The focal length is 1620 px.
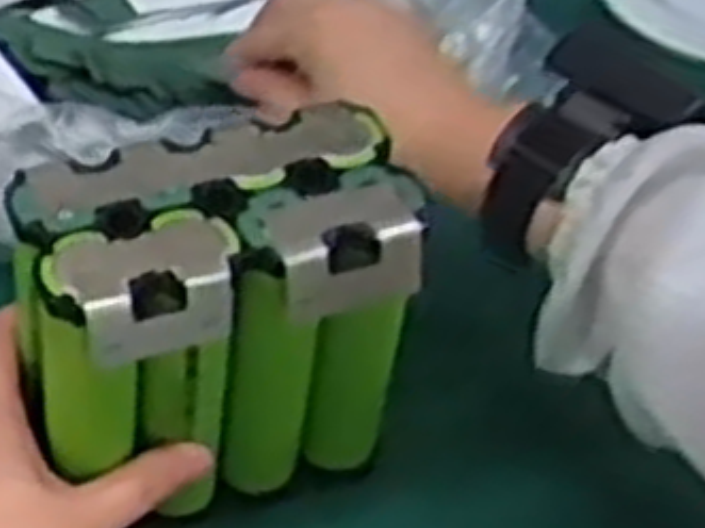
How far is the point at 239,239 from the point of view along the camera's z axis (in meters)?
0.547

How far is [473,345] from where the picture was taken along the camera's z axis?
2.370 ft

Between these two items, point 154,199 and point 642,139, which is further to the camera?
point 642,139

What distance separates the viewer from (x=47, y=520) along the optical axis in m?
0.555

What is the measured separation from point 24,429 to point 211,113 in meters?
0.199

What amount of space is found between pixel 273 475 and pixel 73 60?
23.1 centimetres

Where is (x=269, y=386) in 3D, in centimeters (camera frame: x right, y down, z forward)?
(-3.0, 4.5, 59.2)

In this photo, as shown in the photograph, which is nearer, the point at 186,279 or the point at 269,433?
the point at 186,279

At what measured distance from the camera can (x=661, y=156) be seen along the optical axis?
613mm

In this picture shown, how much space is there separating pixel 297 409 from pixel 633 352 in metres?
0.122

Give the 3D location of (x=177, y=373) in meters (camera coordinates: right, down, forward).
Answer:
(-0.061, 0.039, 0.571)

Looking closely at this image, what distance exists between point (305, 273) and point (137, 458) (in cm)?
9.7

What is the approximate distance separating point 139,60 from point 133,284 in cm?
25.5

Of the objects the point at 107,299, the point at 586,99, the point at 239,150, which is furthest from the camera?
the point at 586,99

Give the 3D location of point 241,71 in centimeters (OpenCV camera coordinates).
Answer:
(-5.0, -8.7, 73.5)

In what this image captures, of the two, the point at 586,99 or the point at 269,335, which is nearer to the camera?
the point at 269,335

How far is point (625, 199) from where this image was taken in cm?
61.2

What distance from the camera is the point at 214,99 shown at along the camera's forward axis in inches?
29.13

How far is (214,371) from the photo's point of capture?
1.851ft

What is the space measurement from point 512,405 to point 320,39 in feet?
0.585

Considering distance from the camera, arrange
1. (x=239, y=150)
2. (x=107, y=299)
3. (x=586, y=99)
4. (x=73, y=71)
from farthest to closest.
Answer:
(x=73, y=71) → (x=586, y=99) → (x=239, y=150) → (x=107, y=299)

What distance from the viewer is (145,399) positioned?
585 millimetres

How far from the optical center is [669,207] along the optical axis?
2.017 feet
